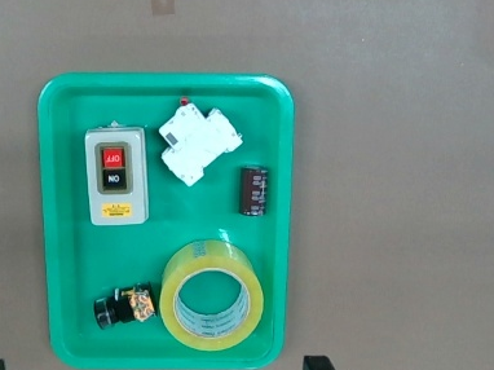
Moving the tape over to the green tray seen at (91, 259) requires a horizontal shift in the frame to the left.
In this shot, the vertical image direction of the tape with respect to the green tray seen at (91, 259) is down.
